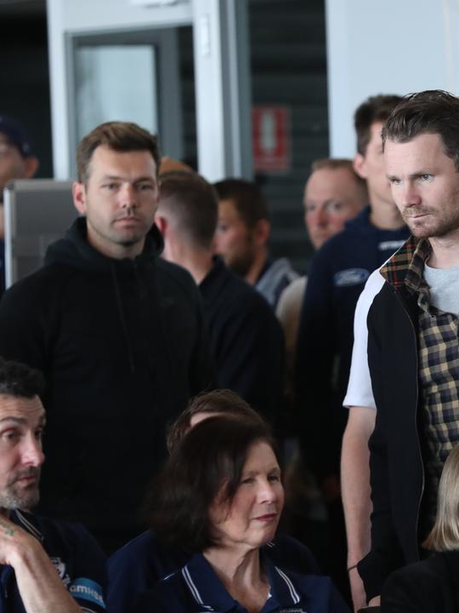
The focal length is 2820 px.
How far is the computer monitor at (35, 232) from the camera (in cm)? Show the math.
Endpoints: (13, 181), (13, 284)
Actual size ~ 35.9 cm
Size in the image = 284 - 181 = 103 px
Distance = focal length * actual size / size in the image = 2820 * 35.9 / 103 = 982.9 cm
